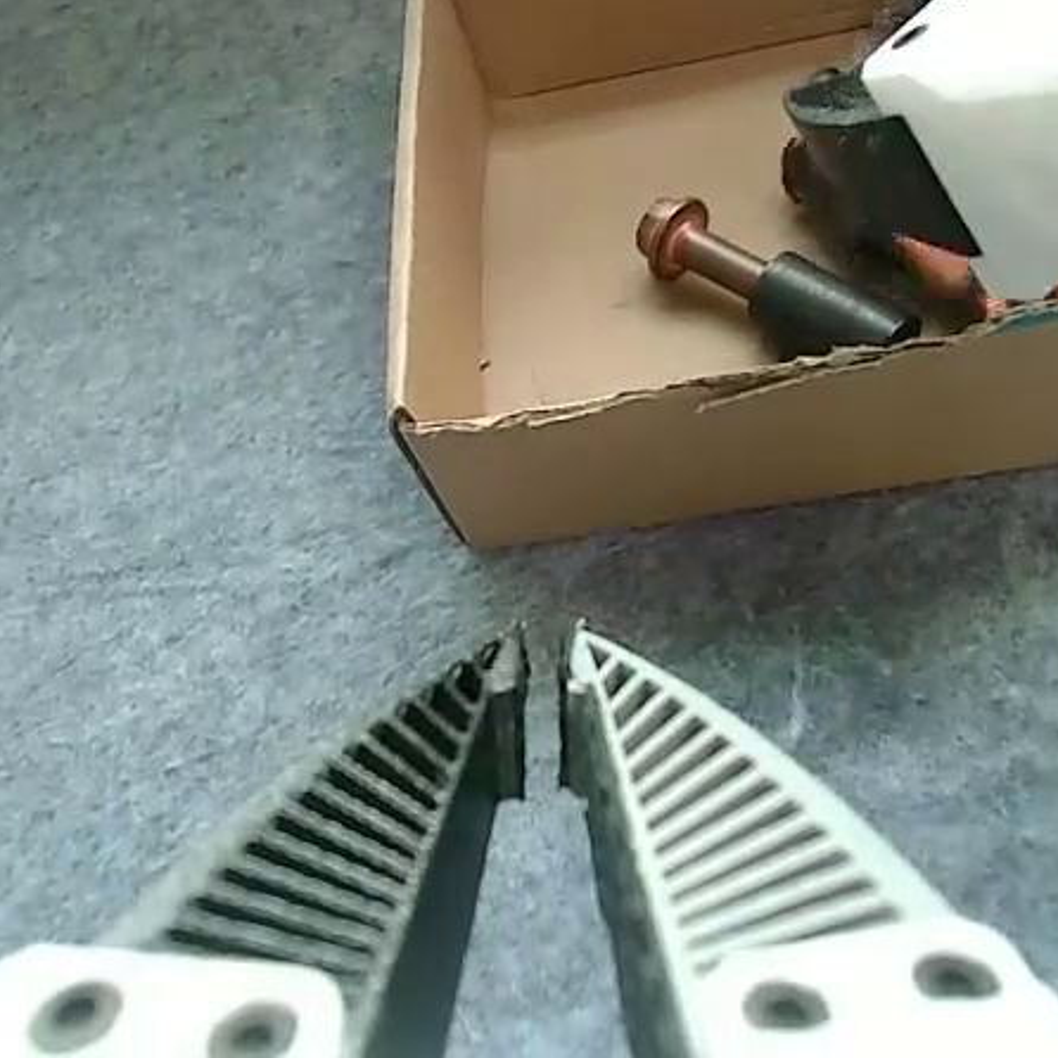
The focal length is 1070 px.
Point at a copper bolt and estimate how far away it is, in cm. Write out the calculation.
Pixel: (674, 238)
Edge pixels: (639, 229), (757, 256)
Size in the image = √((757 - 639)² + (256 - 229)²) = 121 px
True size ≈ 2.9 cm
Distance from the camera = focal length × true size / size in the image = 1070 × 2.9 / 121 = 25.6 cm
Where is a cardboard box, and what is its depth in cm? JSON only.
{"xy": [601, 67], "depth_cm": 30.5}
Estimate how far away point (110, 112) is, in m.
0.36
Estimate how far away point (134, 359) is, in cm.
29.2
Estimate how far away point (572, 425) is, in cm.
19.1
